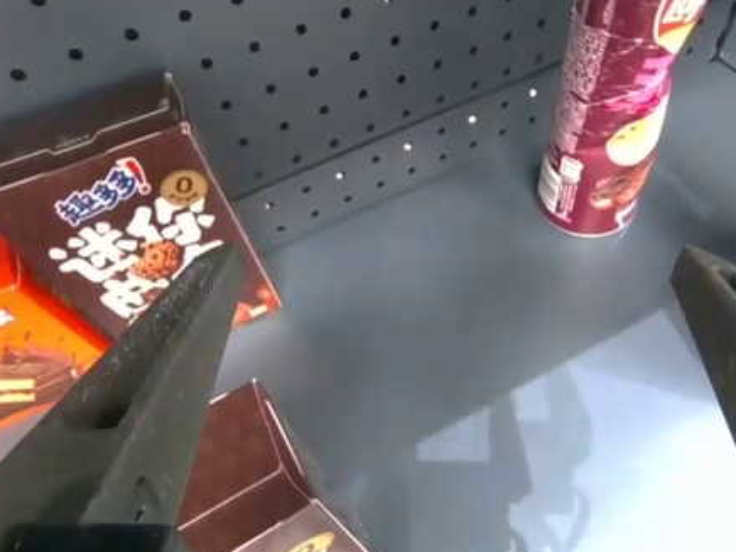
Query: Give me the depth of point (x=404, y=260).
Result: I'd say 0.365 meters.
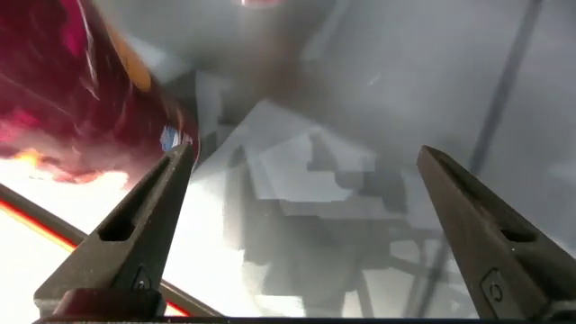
Query: Give me the depth of point (x=543, y=255).
Result: I'd say 0.073 meters.
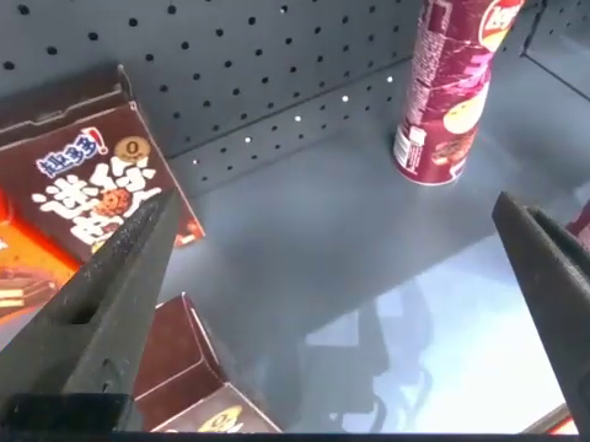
Query: Give me the depth of the brown cookie box @ (x=85, y=172).
Result: I'd say 0.251 meters.
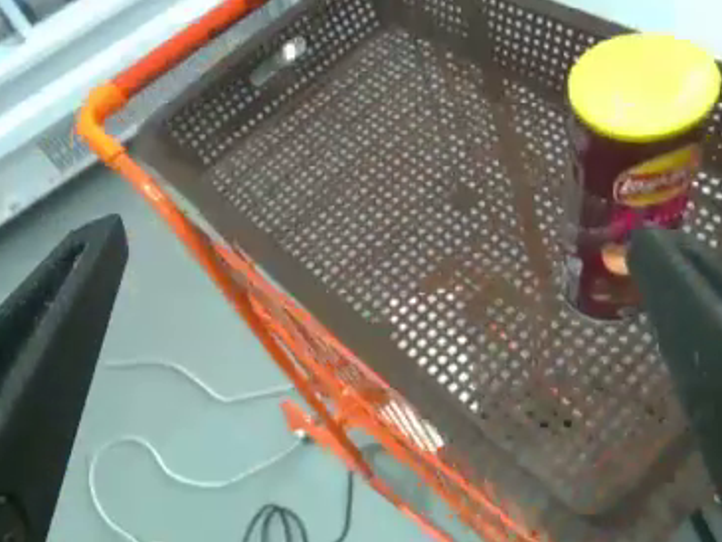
Query: Give me the depth of point (x=451, y=535).
Result: I'd say 1.062 meters.
